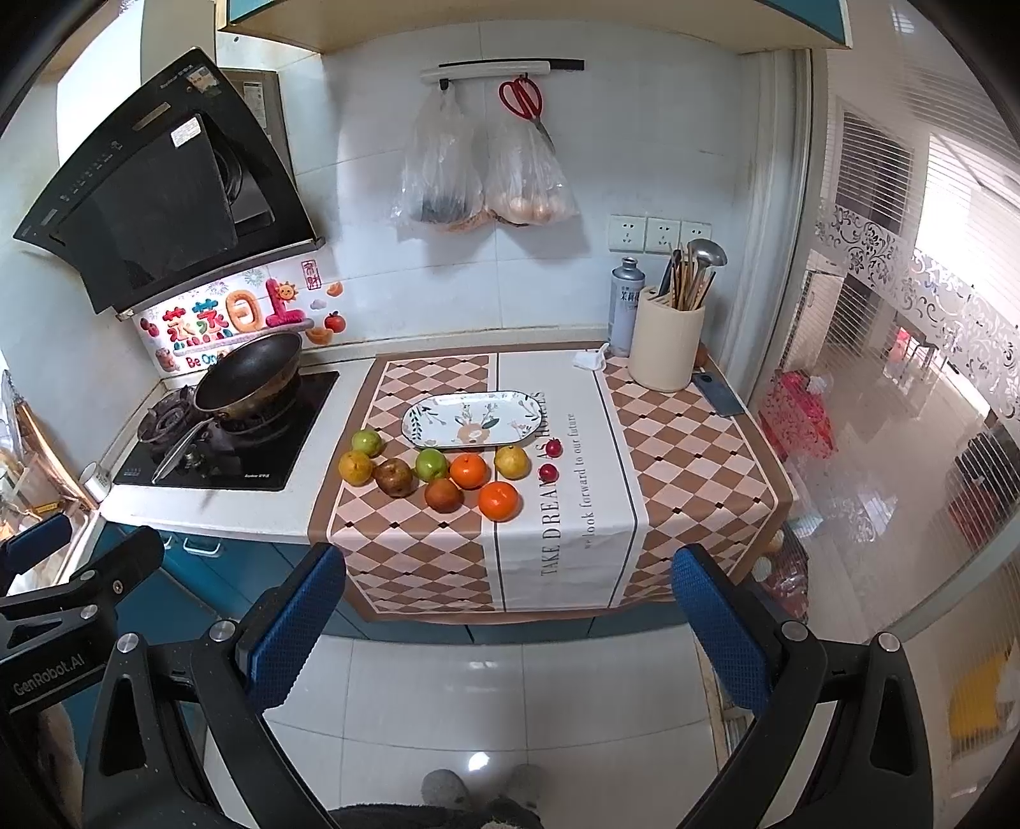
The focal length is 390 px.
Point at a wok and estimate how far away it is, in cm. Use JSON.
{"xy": [260, 366], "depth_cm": 86.7}
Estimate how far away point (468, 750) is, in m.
0.906
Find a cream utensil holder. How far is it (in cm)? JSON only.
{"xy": [667, 335], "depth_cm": 74.7}
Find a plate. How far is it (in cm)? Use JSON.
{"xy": [483, 418], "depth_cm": 79.5}
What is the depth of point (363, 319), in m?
0.961
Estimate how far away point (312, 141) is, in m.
0.617
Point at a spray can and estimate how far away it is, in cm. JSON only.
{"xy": [628, 280], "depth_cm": 81.7}
